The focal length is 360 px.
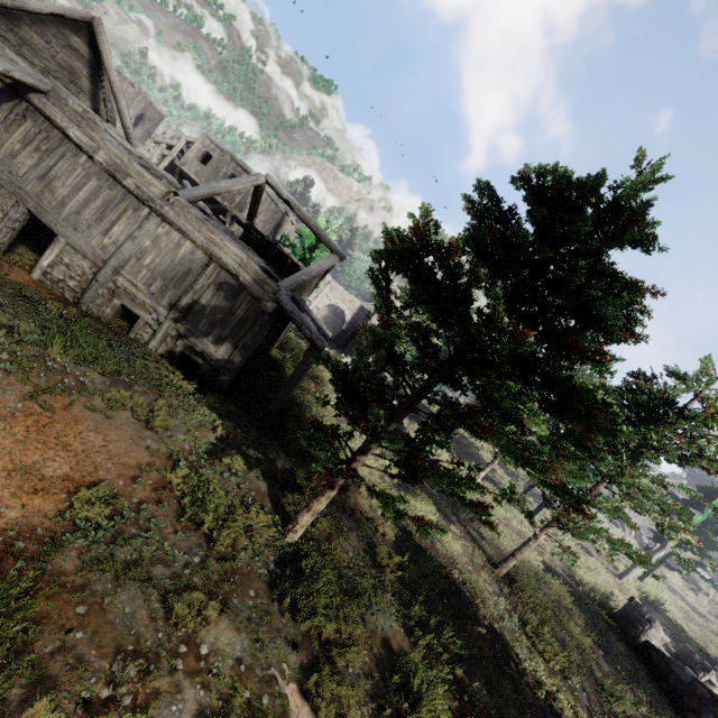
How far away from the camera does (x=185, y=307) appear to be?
466 inches

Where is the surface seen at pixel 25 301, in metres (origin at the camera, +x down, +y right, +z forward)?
(-1.60, -9.25, 9.95)

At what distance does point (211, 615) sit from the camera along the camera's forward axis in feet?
18.5

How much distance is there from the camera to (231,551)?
707 centimetres

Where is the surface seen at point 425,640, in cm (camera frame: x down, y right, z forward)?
(637, 151, 813)

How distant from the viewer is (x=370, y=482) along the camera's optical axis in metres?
13.8

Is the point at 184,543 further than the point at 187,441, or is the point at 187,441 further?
the point at 187,441

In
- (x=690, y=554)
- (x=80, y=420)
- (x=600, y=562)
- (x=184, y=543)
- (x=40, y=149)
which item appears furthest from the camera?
(x=690, y=554)

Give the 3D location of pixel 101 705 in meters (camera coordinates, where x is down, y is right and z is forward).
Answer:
(3.94, -2.93, 4.09)

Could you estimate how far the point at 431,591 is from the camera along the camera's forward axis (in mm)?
10312

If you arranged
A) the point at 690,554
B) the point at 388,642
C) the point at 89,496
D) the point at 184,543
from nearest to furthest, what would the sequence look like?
1. the point at 89,496
2. the point at 184,543
3. the point at 388,642
4. the point at 690,554

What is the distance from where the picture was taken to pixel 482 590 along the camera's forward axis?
40.6 ft

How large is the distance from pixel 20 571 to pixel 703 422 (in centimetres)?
1701

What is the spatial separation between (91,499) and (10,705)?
2.95m

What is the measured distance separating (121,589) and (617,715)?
14905 mm

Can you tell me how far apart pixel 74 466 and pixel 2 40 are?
16.7m

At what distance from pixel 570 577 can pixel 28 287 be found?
26615mm

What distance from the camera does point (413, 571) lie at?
33.6ft

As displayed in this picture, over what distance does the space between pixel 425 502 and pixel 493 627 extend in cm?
475

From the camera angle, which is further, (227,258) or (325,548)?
(227,258)

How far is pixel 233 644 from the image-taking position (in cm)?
561

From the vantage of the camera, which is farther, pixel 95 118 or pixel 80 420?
pixel 95 118

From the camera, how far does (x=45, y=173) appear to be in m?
11.2
